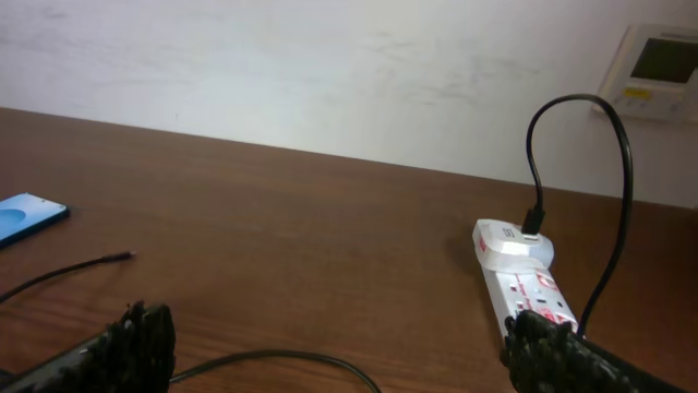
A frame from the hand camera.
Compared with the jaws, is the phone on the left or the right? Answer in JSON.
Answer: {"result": "left"}
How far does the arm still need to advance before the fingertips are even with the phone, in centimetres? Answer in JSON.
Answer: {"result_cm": 26.3}
